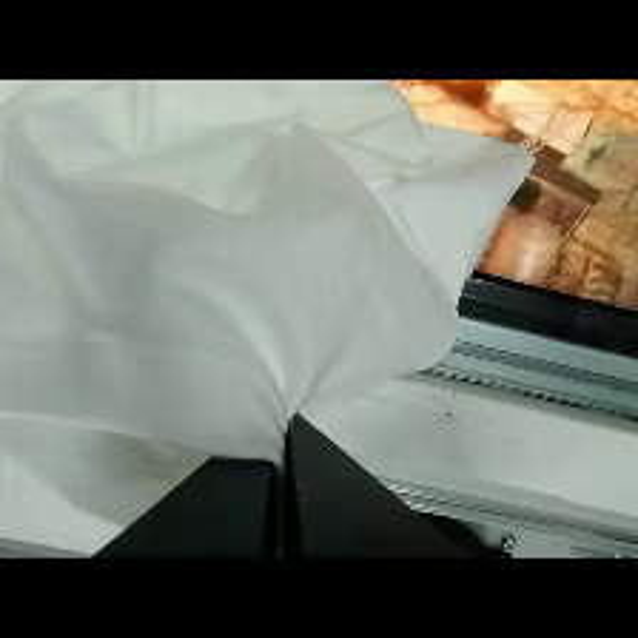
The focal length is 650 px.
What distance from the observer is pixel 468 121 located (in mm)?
314

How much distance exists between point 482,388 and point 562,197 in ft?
0.384

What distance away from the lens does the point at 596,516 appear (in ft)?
1.396

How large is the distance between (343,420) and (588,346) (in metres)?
0.145

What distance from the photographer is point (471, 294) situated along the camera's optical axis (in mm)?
352

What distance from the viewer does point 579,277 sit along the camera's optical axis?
1.128ft

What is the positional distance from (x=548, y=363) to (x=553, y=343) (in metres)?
0.013

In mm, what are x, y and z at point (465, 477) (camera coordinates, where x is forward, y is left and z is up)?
(420, -121, -79)

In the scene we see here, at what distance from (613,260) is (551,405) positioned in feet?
0.305

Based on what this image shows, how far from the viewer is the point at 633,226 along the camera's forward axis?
1.084 feet

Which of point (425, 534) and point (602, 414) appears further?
point (602, 414)

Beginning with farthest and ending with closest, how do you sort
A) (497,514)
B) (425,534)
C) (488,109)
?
(497,514) > (488,109) > (425,534)

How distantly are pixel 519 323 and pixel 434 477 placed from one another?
12.0 cm

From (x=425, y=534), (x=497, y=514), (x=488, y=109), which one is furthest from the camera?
(x=497, y=514)

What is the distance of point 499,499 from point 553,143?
0.738 ft

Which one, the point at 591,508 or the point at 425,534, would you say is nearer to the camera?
the point at 425,534

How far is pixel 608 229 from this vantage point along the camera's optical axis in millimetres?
332

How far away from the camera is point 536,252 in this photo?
0.339 meters

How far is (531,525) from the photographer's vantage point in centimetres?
43.2

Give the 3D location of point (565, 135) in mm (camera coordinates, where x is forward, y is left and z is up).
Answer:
(314, -138, 105)

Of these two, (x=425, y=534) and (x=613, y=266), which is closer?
(x=425, y=534)

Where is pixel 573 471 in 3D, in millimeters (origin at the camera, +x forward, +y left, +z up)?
(410, -186, -73)

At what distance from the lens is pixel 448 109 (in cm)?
31.4
